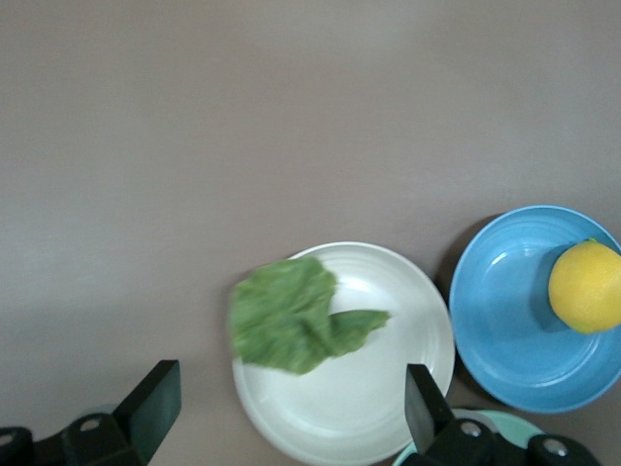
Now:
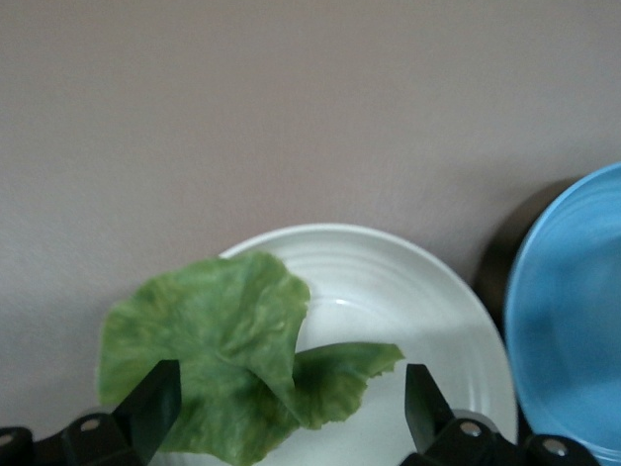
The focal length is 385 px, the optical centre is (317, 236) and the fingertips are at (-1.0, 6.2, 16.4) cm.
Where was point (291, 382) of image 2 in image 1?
[326, 329]
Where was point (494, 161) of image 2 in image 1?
[451, 203]
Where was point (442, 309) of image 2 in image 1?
[415, 293]
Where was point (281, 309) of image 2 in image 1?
[321, 288]
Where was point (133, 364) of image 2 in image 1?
[246, 314]
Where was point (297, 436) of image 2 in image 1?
[328, 362]
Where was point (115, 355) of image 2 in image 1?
[235, 310]
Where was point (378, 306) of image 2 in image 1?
[377, 289]
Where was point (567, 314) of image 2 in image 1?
[489, 295]
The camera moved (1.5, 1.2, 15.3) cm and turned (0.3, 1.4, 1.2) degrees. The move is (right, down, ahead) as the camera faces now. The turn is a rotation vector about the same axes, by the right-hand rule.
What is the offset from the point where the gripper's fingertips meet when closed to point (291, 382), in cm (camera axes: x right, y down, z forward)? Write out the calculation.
Match in image 1: (326, 329)
Lens distortion: small
Without the rotation = (326, 329) rotated by (-0.3, -1.4, -1.2) degrees = (319, 331)
Disparity in y = 331 - 382 = -51 px
Pixels from centre = 331 - 236 = 95 px
Depth = (focal length · move down - pixels from centre · move ahead) / disparity = (385 · 1.2 - 95 · 15.3) / (-51) = (462 - 1453.5) / (-51) = -991.5 / (-51) = 19.4 cm
Right of the camera = (x - centre x) · depth / focal length = (291 - 317) · 19.4 / 385 = -1.3 cm
Down from the camera = (y - centre y) · depth / focal length = (382 - 236) · 19.4 / 385 = 7.4 cm
From the fingertips = (right, down, depth) - fingertips = (-1.3, 7.4, 19.4) - (-1.0, 6.2, 16.4) = (-0.3, 1.2, 3.0) cm
Is that point where the fingertips would close? no
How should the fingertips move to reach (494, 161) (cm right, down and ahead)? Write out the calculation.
Match in image 1: (451, 203)
Lens distortion: small
Without the rotation = (451, 203) rotated by (-0.3, -1.4, -1.2) degrees = (440, 203)
Disparity in x = 440 - 494 = -54 px
Pixels from centre = 440 - 317 = 123 px
Depth = (focal length · move right - pixels from centre · move ahead) / disparity = (385 · 1.5 - 123 · 15.3) / (-54) = (577.5 - 1881.9) / (-54) = -1304.4 / (-54) = 24.2 cm
Right of the camera = (x - centre x) · depth / focal length = (494 - 317) · 24.2 / 385 = 11.1 cm
Down from the camera = (y - centre y) · depth / focal length = (161 - 236) · 24.2 / 385 = -4.7 cm
From the fingertips = (right, down, depth) - fingertips = (11.1, -4.7, 24.2) - (-1.0, 6.2, 16.4) = (12.1, -10.9, 7.8) cm
Is that point where the fingertips would close? no
